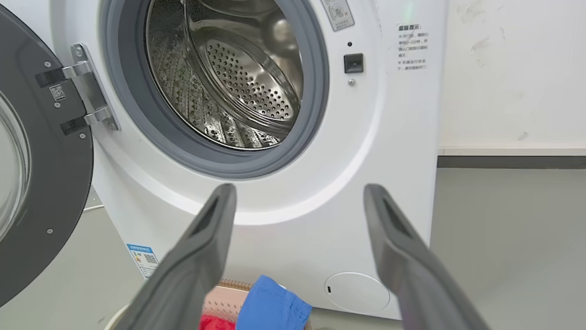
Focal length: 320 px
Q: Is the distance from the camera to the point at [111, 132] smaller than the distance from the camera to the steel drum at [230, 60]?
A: yes
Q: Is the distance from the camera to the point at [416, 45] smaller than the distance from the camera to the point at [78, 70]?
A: yes
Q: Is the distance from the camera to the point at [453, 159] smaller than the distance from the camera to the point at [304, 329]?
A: no
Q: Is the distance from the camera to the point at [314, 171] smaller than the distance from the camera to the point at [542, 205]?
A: yes
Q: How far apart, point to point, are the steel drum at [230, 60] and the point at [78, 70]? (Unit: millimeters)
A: 390
